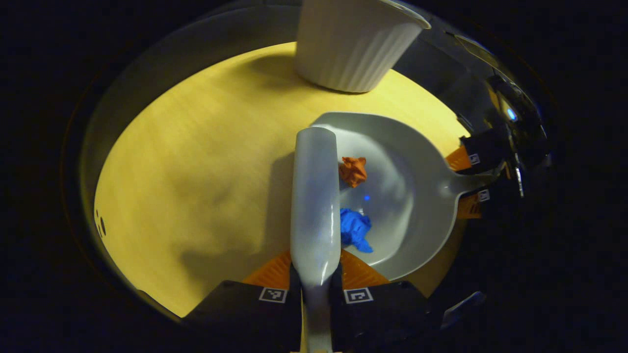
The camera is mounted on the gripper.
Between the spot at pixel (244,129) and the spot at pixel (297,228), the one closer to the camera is the spot at pixel (297,228).
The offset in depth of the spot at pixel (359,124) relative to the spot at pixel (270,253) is 2.6cm.
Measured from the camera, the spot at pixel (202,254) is 12.6cm away.
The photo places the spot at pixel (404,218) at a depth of 15.2cm.
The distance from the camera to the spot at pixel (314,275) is 9.4cm.
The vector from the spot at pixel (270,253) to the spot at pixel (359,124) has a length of 18.6cm.
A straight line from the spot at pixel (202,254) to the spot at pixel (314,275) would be 13.2cm long.
